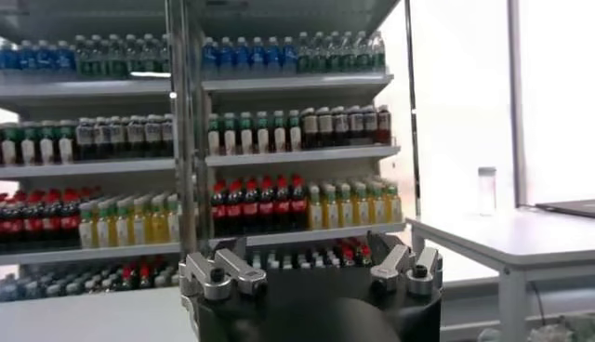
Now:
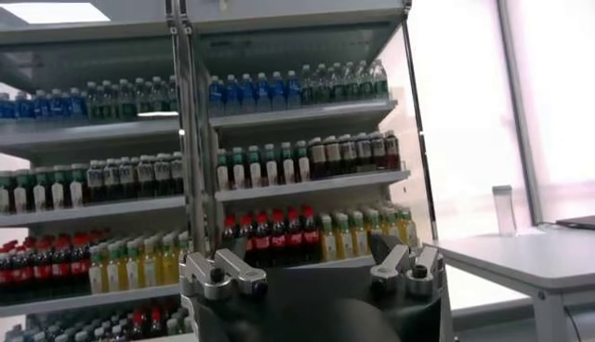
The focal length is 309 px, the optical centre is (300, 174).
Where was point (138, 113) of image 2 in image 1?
[128, 72]
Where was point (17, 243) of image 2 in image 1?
[7, 195]
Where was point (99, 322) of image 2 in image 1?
[89, 276]
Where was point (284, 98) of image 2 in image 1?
[280, 66]
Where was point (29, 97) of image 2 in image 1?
[14, 47]
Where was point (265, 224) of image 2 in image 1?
[254, 191]
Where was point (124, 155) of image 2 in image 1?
[114, 114]
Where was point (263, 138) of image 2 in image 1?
[257, 104]
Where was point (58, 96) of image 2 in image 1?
[45, 48]
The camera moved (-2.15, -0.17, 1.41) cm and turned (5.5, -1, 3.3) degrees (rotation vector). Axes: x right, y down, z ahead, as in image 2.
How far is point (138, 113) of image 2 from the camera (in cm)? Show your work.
In image 1: (128, 72)
Lens distortion: small
With the camera's turn undone = (128, 72) rotated by (-5.5, 1, -3.3) degrees = (135, 114)
Shift in x = 135 - 138 = -3 px, too small to triangulate
Depth by eye ≈ 137.9 cm
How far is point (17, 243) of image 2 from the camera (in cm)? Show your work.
In image 1: (7, 195)
Lens distortion: small
With the camera's turn undone = (7, 195) rotated by (-5.5, 1, -3.3) degrees = (16, 241)
Shift in y = 241 - 243 = -2 px, too small to triangulate
Depth by eye ≈ 136.9 cm
